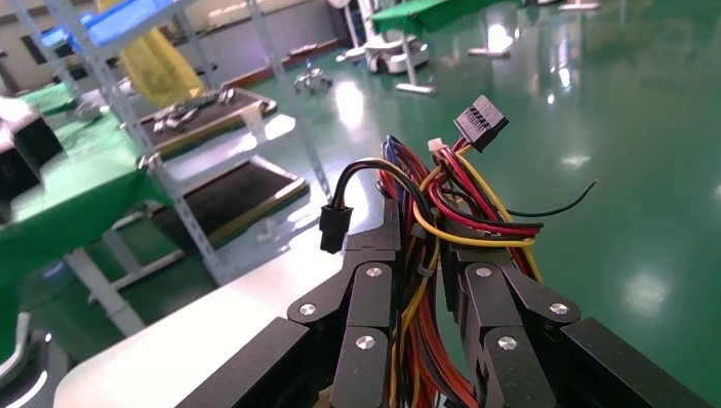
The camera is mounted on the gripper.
1. is point (112,136) further away than 7.1 ft from cam
Return a boolean.
false
2. How far is point (449,111) from where the picture was taken?
around 11.2 ft
3. Pick the nearer of point (598,43) and point (273,125).
point (273,125)
4. Looking at this photo, what's the depth of point (577,260)?
around 5.5 ft
5. Report the depth value at point (331,40).
around 21.7 ft
6. Tell me how far into the scene point (714,272) sits, measured from the camera.
around 4.7 ft
7. How far do you reckon point (112,136) is from point (273,125)?
around 1.9 ft
